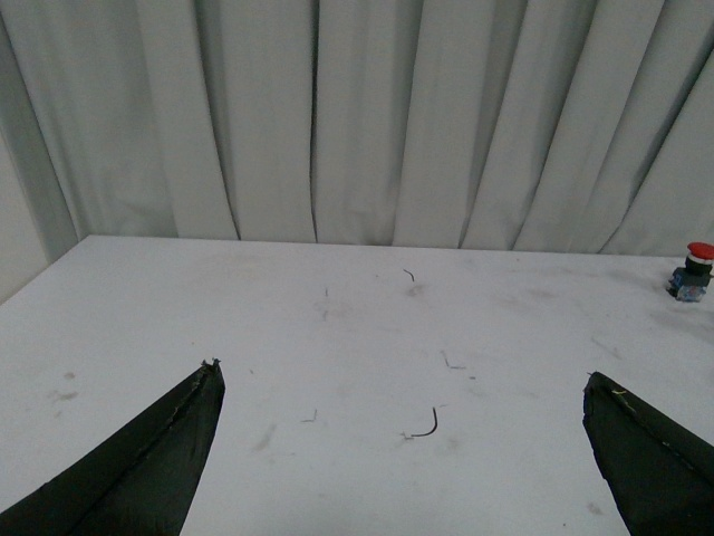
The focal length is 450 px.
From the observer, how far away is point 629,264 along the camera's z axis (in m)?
0.694

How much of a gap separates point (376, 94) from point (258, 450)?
432 mm

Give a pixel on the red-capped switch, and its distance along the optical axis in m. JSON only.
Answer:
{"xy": [692, 271], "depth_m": 0.588}

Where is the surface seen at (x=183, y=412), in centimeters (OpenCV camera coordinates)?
(-3.2, 2.5, 8.1)

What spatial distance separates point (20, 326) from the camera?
0.511m

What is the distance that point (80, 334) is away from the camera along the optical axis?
503 mm

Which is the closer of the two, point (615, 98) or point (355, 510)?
point (355, 510)

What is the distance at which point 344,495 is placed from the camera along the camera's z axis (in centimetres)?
34.8

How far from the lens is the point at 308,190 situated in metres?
0.643

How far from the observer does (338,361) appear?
48.1 centimetres

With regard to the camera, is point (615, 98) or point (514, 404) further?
point (615, 98)

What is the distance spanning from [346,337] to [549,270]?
0.346 m

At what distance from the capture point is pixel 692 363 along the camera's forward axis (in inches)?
19.67

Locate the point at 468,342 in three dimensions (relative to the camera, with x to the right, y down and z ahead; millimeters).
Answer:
(128, 79, 516)

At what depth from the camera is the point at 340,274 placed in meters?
0.633

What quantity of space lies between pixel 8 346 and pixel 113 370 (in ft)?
0.436

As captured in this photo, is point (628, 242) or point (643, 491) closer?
point (643, 491)

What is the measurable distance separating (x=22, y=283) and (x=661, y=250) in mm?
942
